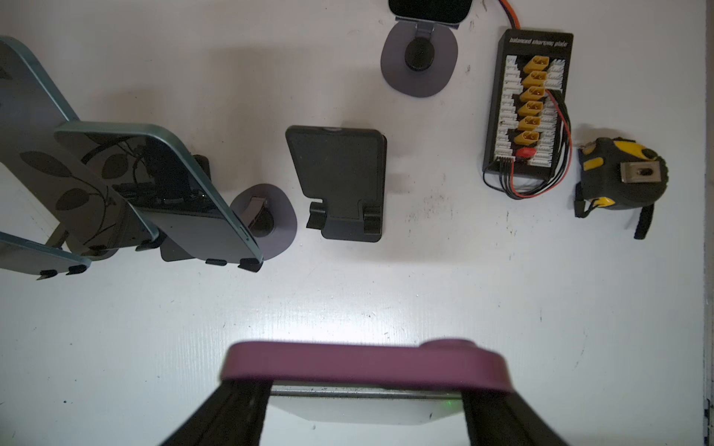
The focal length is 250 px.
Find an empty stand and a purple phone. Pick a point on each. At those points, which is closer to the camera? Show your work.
Empty stand: pixel (339, 181), depth ≈ 20.1 cm
Purple phone: pixel (363, 367), depth ≈ 5.4 cm
Depths: 5.4 < 20.1
Closer: purple phone
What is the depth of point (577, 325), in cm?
27.3
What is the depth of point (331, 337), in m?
0.29
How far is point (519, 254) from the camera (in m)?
0.28
